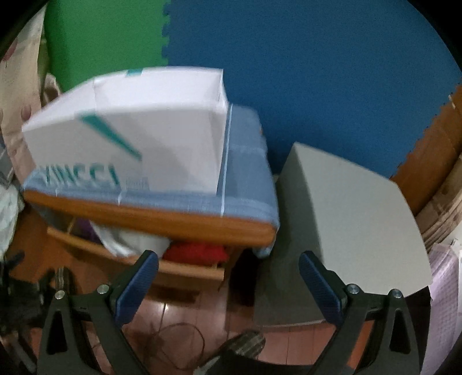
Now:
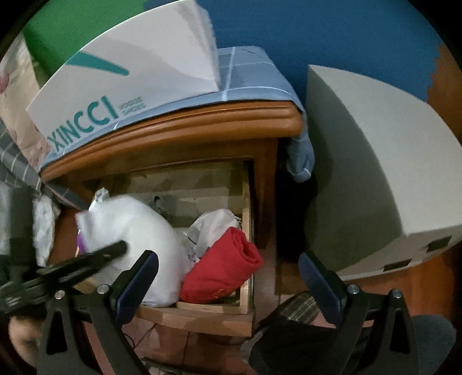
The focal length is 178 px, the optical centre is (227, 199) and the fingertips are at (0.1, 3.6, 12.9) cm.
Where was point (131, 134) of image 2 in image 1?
[133, 212]
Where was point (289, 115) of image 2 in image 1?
[266, 233]
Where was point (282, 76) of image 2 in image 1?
[269, 178]
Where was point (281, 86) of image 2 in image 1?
[267, 200]
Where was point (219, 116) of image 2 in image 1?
[214, 225]
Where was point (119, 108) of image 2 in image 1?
[124, 180]
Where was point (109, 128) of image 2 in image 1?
[111, 195]
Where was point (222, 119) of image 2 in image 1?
[216, 227]
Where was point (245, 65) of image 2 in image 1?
[240, 153]
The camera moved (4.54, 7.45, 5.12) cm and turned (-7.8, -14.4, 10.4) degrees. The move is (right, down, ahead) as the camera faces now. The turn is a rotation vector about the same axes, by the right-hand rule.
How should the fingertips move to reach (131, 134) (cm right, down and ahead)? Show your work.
Match in image 1: (133, 212)
Lens distortion: too large to triangulate
Estimated depth ≈ 15.9 cm
Right of the camera ≈ -10.2 cm
Down from the camera ≈ -6.8 cm
Offset = (right, down, depth) − fingertips = (-10.2, -6.8, 15.9) − (0.1, 3.6, 12.9) = (-10.3, -10.4, 3.0) cm
Between the fingers? no
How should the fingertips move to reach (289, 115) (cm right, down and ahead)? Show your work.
Match in image 1: (266, 233)
Lens distortion: too large to triangulate
Estimated depth ≈ 13.8 cm
Right of the camera ≈ 5.4 cm
Down from the camera ≈ -7.4 cm
Offset = (right, down, depth) − fingertips = (5.4, -7.4, 13.8) − (0.1, 3.6, 12.9) = (5.3, -11.0, 0.9) cm
Between the fingers? no
